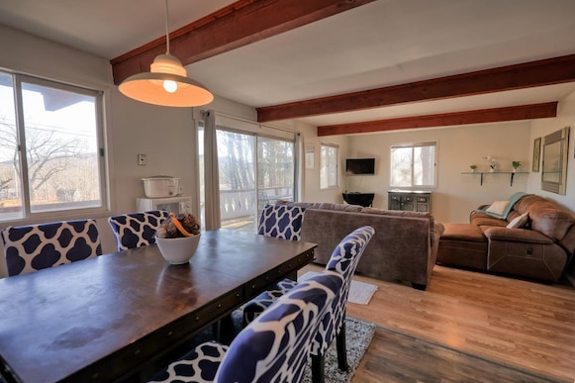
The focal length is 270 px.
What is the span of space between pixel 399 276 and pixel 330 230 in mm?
929

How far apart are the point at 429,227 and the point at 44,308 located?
2.98m

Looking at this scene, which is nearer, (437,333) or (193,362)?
(193,362)

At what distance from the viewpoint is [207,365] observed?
3.61 ft

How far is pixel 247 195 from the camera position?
15.7 feet

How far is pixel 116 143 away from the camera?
9.54 feet

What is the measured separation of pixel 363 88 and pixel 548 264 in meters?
2.97

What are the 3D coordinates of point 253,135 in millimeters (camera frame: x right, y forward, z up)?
(-592, 4817, 1000)

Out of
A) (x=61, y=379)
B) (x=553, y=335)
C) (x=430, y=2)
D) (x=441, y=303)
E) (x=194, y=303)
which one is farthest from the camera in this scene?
(x=441, y=303)

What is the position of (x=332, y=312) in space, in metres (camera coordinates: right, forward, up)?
(0.23, 1.39, -0.62)

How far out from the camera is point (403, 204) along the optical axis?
6.43 m

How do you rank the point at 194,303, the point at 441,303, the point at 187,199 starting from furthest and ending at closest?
the point at 187,199
the point at 441,303
the point at 194,303

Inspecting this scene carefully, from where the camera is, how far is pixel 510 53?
2503 millimetres

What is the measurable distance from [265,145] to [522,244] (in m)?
4.01

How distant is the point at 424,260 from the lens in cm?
280

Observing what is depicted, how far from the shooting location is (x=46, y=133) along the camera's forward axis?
2526 millimetres

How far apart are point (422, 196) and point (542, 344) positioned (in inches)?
179

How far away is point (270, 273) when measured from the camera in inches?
59.9

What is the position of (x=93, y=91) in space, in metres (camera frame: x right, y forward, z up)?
(-1.97, 2.80, 1.02)

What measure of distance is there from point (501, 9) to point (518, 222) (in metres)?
2.68

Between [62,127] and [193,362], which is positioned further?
[62,127]

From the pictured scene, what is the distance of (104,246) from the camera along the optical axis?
2.85m

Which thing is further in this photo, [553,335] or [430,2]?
[553,335]
